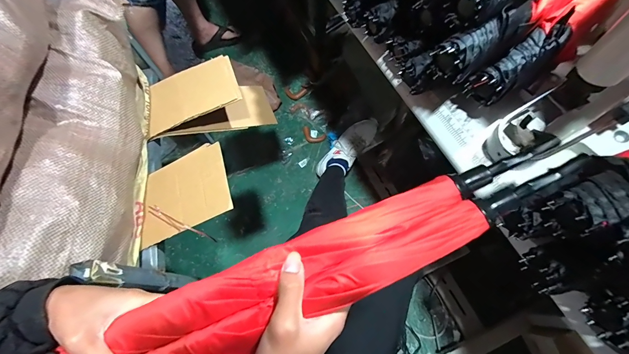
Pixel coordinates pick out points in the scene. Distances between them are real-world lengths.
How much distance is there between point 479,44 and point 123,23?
659 millimetres

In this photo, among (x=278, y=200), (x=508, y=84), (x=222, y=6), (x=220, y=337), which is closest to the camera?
(x=220, y=337)

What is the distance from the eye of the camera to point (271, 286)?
0.940ft

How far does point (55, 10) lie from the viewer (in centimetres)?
52.9

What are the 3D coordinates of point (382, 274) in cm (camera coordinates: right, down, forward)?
(6.4, 9.2, 26.9)

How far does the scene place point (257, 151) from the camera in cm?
120.8

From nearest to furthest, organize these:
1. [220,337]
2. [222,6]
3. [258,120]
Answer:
[220,337]
[258,120]
[222,6]

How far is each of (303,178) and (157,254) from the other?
2.170 feet

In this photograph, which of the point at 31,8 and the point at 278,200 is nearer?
the point at 31,8

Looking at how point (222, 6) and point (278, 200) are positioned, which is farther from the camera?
point (222, 6)

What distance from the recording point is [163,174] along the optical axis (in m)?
0.612

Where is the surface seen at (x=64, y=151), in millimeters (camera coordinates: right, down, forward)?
(-412, -42, 473)

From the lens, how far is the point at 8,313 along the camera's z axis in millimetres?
303

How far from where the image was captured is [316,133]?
1216mm

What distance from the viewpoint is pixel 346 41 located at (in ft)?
3.351

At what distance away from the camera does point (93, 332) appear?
0.986ft

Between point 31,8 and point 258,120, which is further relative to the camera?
point 258,120

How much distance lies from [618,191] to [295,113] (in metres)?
1.108

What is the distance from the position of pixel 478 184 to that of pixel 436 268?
759 millimetres

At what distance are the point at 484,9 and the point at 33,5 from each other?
0.694m

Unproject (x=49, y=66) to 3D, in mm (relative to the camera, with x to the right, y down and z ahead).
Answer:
(-459, -191, 497)

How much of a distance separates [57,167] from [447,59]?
1.922ft

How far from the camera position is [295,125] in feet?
4.110
